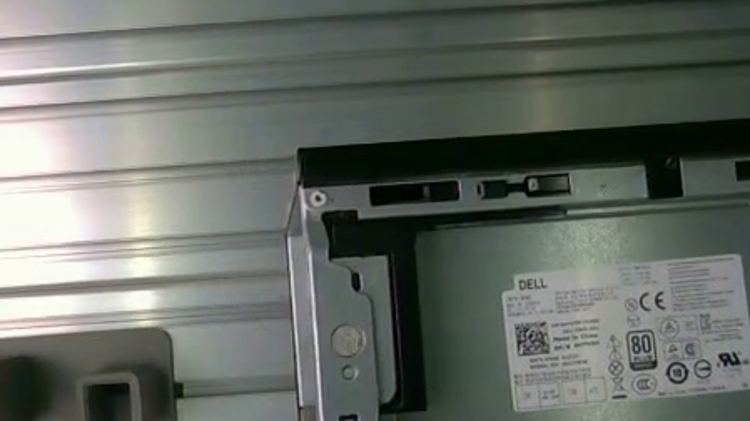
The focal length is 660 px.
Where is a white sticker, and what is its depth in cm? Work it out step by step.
Pixel: (655, 329)
Endpoints: (508, 344), (749, 321)
Apparent size = sqrt((749 - 508)^2 + (344 - 321)^2) = 242 px
True size ≈ 7.7 cm
Depth = focal length * true size / apparent size = 660 * 7.7 / 242 = 21.0 cm
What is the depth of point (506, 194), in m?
0.20
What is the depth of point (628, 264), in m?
0.20
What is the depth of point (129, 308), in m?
0.36
